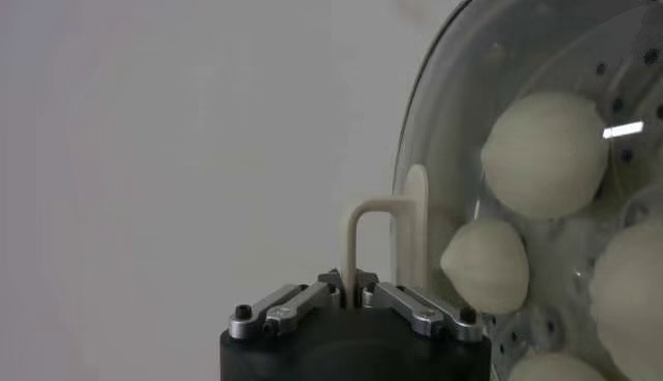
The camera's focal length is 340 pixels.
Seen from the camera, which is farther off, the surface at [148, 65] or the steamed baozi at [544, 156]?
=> surface at [148, 65]
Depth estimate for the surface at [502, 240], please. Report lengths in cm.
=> 26.9
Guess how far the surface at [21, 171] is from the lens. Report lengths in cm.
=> 48.2
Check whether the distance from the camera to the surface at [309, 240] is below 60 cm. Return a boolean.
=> True
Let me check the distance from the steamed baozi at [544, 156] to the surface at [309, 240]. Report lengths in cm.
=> 35.4
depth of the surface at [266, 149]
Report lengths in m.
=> 0.486
